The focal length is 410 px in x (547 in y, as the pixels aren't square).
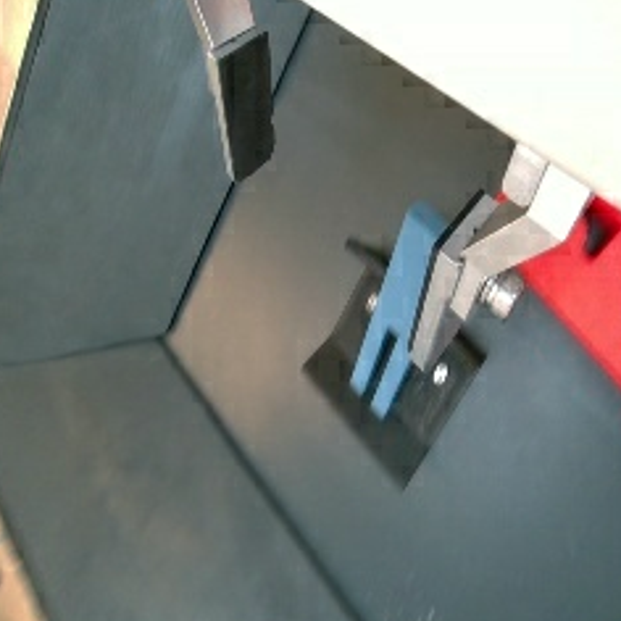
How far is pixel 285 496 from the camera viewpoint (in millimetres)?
432

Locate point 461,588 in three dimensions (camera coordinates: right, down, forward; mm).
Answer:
(132, 182, 352)

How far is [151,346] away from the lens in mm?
506

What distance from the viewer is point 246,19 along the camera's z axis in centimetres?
14.0

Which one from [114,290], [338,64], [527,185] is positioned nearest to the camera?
[527,185]

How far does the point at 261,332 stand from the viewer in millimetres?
445

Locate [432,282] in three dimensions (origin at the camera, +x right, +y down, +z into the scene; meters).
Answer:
(0.031, -0.005, 0.104)

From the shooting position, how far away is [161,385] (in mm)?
483

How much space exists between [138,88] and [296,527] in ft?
1.220

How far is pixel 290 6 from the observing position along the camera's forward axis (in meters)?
0.405

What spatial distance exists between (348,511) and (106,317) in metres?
0.324

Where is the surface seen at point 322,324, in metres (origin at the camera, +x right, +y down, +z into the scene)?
(0.012, 0.011, 0.412)

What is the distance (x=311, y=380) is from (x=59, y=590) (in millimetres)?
284

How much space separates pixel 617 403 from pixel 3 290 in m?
0.595

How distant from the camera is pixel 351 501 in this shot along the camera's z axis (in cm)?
39.9

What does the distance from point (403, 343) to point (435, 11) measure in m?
0.256

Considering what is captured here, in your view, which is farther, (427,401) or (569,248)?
(427,401)

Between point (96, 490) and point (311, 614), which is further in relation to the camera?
point (96, 490)

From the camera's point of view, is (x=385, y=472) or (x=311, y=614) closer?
(x=385, y=472)

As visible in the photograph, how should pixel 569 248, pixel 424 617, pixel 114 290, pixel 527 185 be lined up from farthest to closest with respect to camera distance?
pixel 114 290, pixel 424 617, pixel 569 248, pixel 527 185

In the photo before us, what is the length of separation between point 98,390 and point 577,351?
0.483 m

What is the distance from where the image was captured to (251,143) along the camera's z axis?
161mm

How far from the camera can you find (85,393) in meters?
0.473
